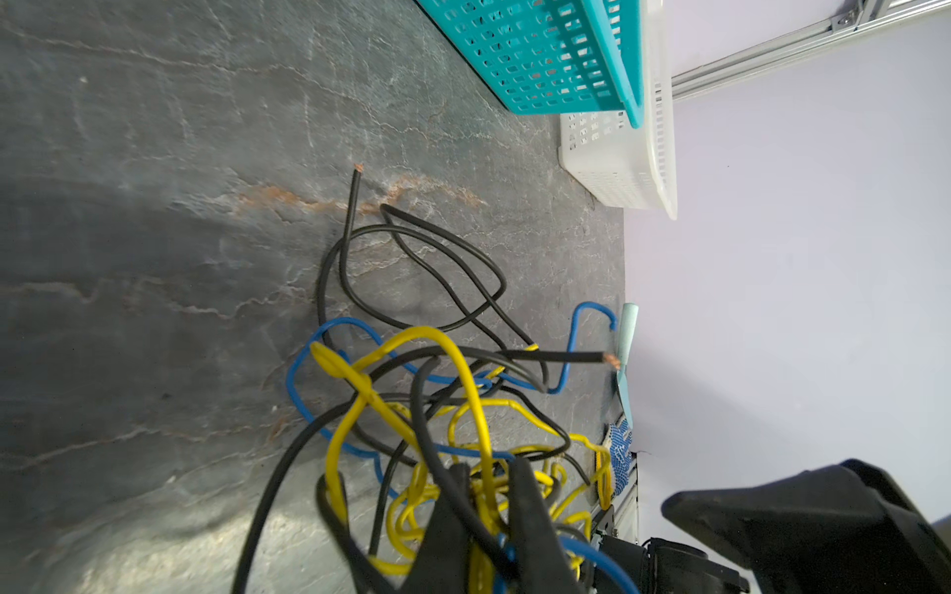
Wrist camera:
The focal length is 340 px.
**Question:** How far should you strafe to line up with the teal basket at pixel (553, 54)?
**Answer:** Right: 0.049 m

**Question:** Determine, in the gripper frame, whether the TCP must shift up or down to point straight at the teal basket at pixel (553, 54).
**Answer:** Up

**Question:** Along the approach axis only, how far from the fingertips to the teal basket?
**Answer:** 0.196 m

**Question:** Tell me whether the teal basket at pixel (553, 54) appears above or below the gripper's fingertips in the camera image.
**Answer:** Above

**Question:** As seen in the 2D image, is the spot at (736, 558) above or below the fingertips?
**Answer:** Below

